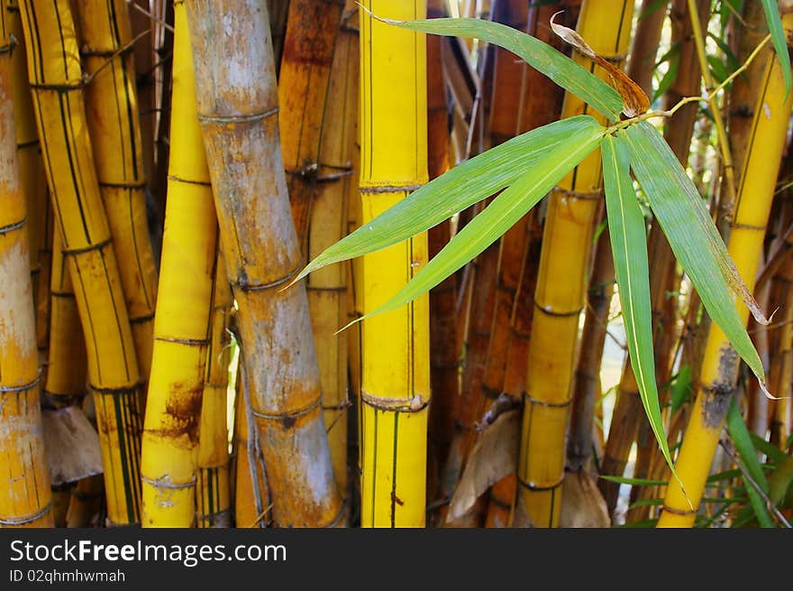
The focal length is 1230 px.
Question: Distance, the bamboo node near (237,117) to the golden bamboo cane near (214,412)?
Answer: Straight line: 0.45 meters.

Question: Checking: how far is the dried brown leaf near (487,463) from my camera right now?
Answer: Roughly 1.48 meters from the viewpoint.

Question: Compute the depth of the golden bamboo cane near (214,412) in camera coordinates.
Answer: Roughly 1.47 meters from the viewpoint.

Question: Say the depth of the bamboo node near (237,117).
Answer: Maybe 1.15 meters.

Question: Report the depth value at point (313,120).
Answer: Estimated at 1.31 meters.

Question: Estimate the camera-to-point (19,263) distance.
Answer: Somewhere near 1.30 meters.

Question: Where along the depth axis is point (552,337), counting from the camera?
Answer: About 1.41 meters from the camera.

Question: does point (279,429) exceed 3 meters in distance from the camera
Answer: no

